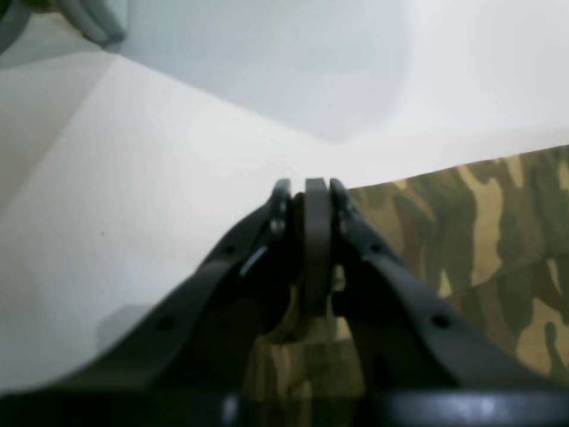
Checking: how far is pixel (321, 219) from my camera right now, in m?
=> 0.099
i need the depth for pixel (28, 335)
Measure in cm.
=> 19.3
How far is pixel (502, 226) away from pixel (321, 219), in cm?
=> 13.1
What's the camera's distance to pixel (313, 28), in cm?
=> 20.2
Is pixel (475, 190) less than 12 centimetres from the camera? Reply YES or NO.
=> NO
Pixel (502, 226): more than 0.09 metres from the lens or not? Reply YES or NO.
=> YES
